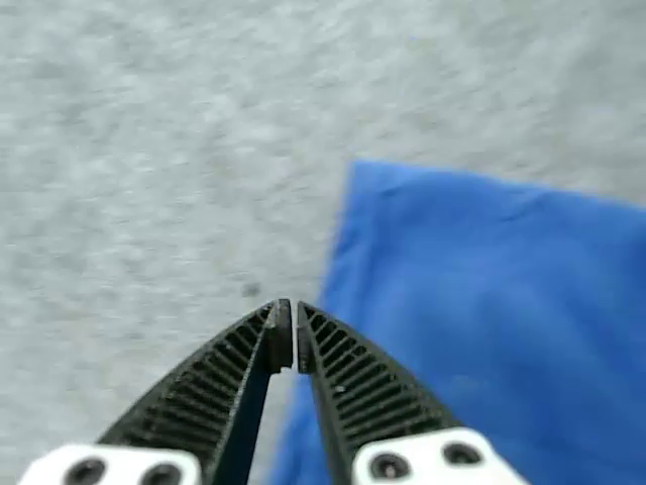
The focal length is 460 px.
direct distance the spot at (280, 55)–the spot at (218, 292) (cm) = 12.0
sensor-to-spot at (602, 248) distance (cm) = 18.4
camera depth of the spot at (74, 63) (cm) = 24.5
lens-to-spot at (218, 292) distance (cm) = 20.6
the spot at (519, 93) distance from the spot at (602, 248) (cm) = 7.6
